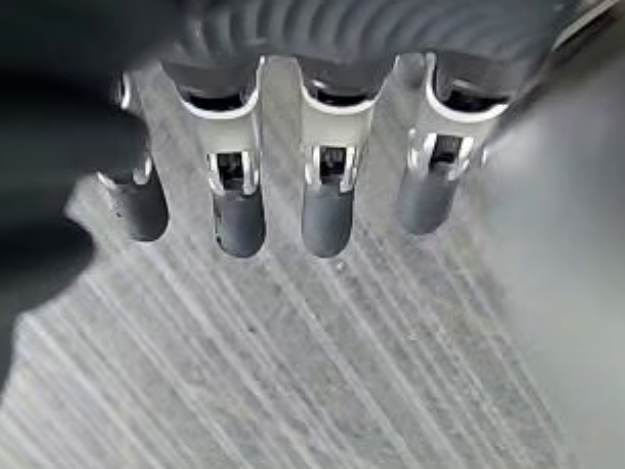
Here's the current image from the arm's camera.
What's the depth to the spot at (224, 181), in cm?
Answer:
roughly 17.6 cm
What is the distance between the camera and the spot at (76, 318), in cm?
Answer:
roughly 76.8 cm
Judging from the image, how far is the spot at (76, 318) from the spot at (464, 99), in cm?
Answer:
roughly 72.4 cm
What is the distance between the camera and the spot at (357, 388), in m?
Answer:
roughly 0.725 m
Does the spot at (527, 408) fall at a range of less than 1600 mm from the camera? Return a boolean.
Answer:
true
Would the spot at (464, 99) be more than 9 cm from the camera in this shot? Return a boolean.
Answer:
true
